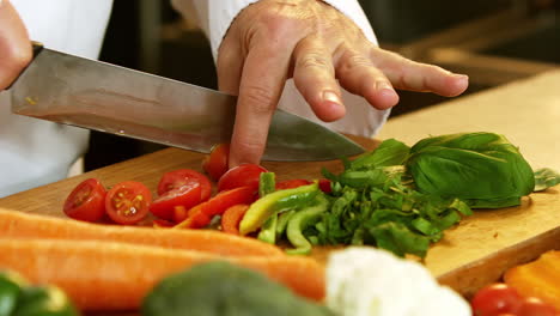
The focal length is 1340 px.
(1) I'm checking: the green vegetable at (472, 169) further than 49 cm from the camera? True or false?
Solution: true
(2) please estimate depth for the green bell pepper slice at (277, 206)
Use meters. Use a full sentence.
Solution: From where the picture was taken, the green bell pepper slice at (277, 206) is about 0.885 m away.
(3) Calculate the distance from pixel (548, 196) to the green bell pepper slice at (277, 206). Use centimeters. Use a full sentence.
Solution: The distance separating pixel (548, 196) and the green bell pepper slice at (277, 206) is roughly 20.0 cm.
